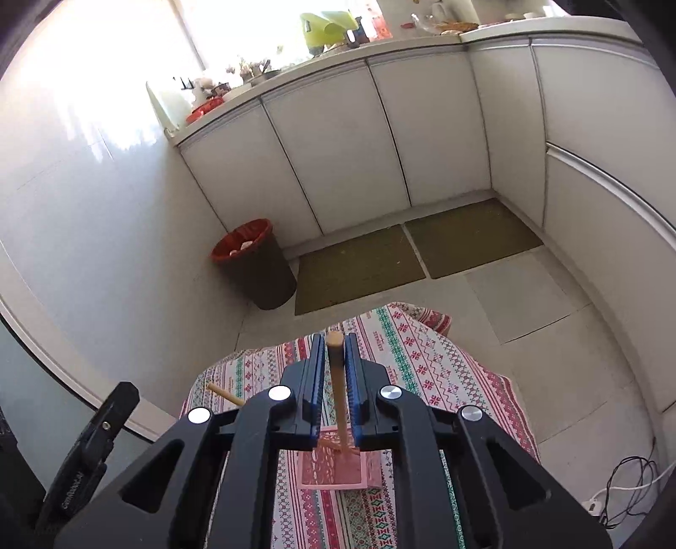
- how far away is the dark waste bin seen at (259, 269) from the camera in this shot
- The depth is 90.7 cm.
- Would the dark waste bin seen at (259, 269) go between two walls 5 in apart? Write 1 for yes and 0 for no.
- 0
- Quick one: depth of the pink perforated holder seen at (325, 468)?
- About 27.0 cm from the camera.
